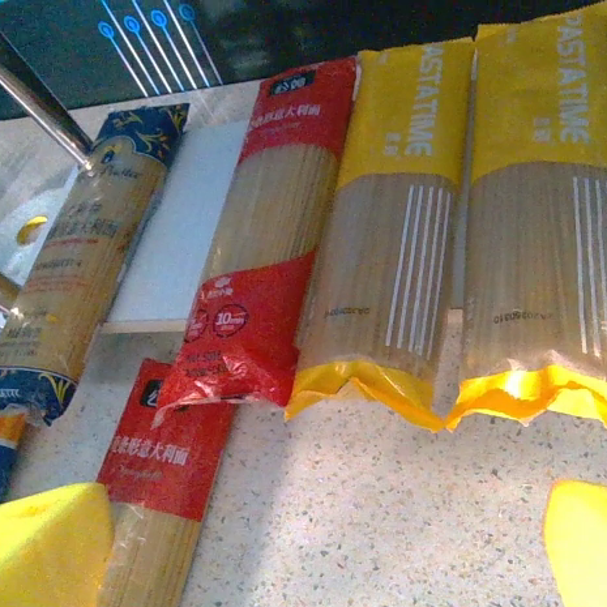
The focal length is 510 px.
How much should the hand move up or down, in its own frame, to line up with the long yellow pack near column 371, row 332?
Move the gripper 4.5 cm down.
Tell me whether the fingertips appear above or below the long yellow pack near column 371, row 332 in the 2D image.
The fingertips appear below the long yellow pack near column 371, row 332 in the 2D image.
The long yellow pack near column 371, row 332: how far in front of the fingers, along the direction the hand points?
15.5 cm forward.
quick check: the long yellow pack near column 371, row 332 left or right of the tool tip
The long yellow pack near column 371, row 332? right.
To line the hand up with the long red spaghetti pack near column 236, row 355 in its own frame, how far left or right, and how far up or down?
It's 4.5 cm left and 6.2 cm down.
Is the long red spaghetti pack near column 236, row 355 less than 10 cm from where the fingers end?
no
